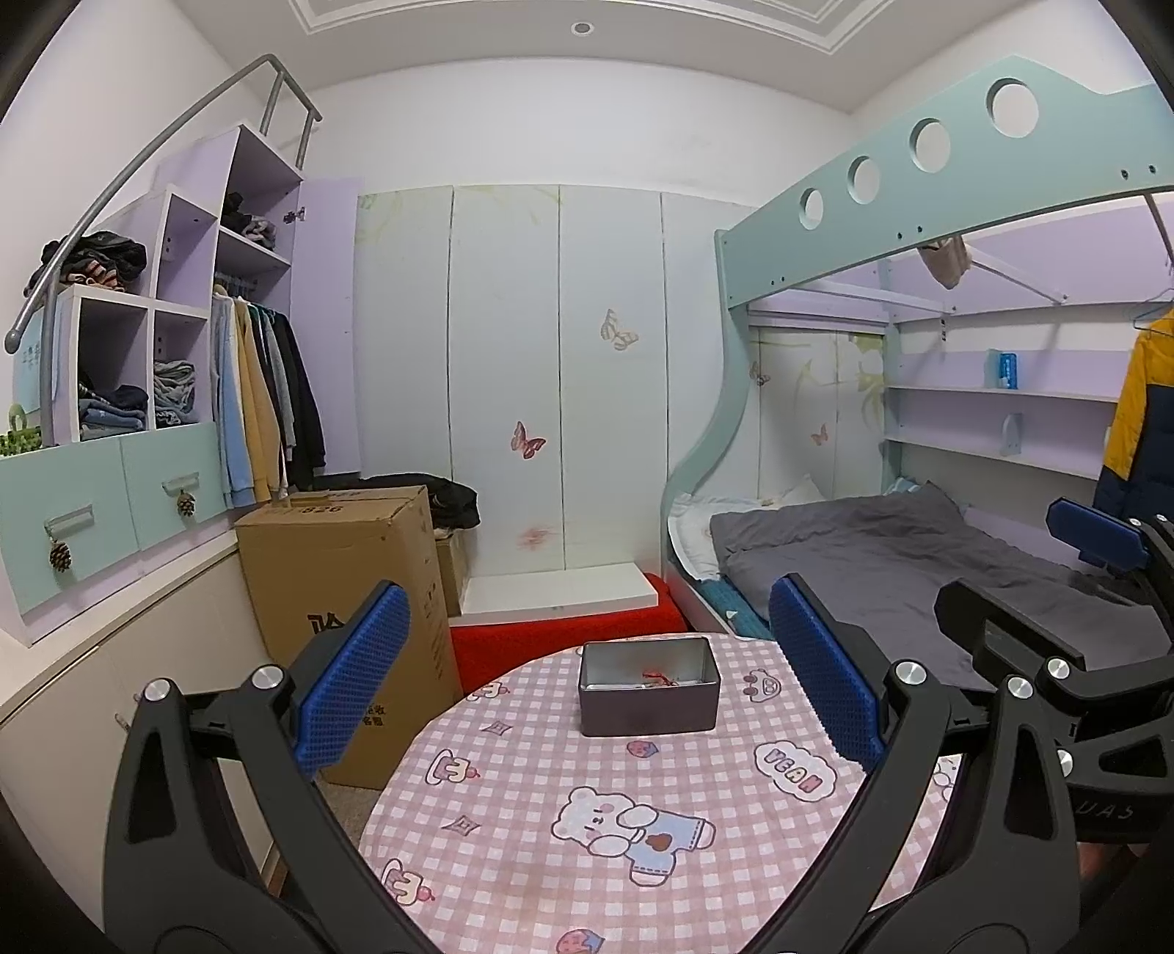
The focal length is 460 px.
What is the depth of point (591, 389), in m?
1.585
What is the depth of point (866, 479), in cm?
179.8
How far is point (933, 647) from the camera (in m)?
0.695
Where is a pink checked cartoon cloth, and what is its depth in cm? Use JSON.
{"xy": [515, 833], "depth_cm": 27.1}
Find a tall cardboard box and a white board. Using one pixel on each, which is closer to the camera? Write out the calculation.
Tall cardboard box: at (315, 555), depth ≈ 82.1 cm
White board: at (609, 230), depth ≈ 152.4 cm
Comparison: 82.1 < 152.4
Closer to the camera: tall cardboard box
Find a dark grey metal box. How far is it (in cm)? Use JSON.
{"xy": [662, 697], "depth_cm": 39.1}
